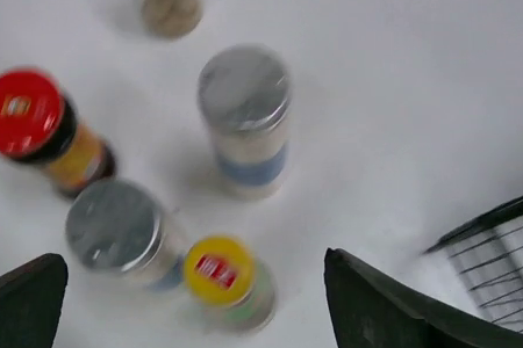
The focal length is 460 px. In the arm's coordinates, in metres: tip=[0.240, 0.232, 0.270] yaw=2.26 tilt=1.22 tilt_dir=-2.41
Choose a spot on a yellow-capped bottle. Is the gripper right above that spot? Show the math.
Yellow-capped bottle: pixel (233, 284)
Going straight down, the gripper lands at: (222, 298)
Gap right in the image ~ 0.005 m
Gap up in the image ~ 0.006 m
Image right, in the arm's axes = (cos(yaw), sin(yaw)) = (cos(2.26), sin(2.26)) = (-0.636, 0.772)
Image up, in the arm's axes = (-sin(yaw), cos(yaw)) = (-0.772, -0.636)
Move = gap right * image right + gap up * image up = 0.005 * (-0.636, 0.772) + 0.006 * (-0.772, -0.636) = (-0.008, 0.000) m
Target = tip + move = (0.240, 0.232) + (-0.008, 0.000) = (0.232, 0.232) m
Distance to move = sqrt((-0.008)**2 + 0.000**2) = 0.008 m
Lined up (within 0.02 m)? 0.008 < 0.02, so yes
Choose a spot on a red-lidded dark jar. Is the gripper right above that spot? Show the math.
Red-lidded dark jar: pixel (26, 120)
Going straight down, the gripper lands at: (222, 298)
Gap right in the image ~ -0.133 m
Gap up in the image ~ 0.126 m
Image right, in the arm's axes = (cos(yaw), sin(yaw)) = (cos(2.26), sin(2.26)) = (-0.636, 0.772)
Image up, in the arm's axes = (-sin(yaw), cos(yaw)) = (-0.772, -0.636)
Move = gap right * image right + gap up * image up = -0.133 * (-0.636, 0.772) + 0.126 * (-0.772, -0.636) = (-0.013, -0.183) m
Target = tip + move = (0.240, 0.232) + (-0.013, -0.183) = (0.227, 0.049) m
Distance to move = sqrt((-0.013)**2 + (-0.183)**2) = 0.183 m
Lined up (within 0.02 m)? 0.183 >= 0.02, so no
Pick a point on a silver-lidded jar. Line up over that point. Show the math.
Silver-lidded jar: pixel (245, 81)
Going straight down, the gripper lands at: (222, 298)
Gap right in the image ~ 0.017 m
Gap up in the image ~ 0.129 m
Image right, in the arm's axes = (cos(yaw), sin(yaw)) = (cos(2.26), sin(2.26)) = (-0.636, 0.772)
Image up, in the arm's axes = (-sin(yaw), cos(yaw)) = (-0.772, -0.636)
Move = gap right * image right + gap up * image up = 0.017 * (-0.636, 0.772) + 0.129 * (-0.772, -0.636) = (-0.110, -0.069) m
Target = tip + move = (0.240, 0.232) + (-0.110, -0.069) = (0.130, 0.163) m
Distance to move = sqrt((-0.110)**2 + (-0.069)**2) = 0.130 m
Lined up already (within 0.02 m)? 0.130 >= 0.02, so no
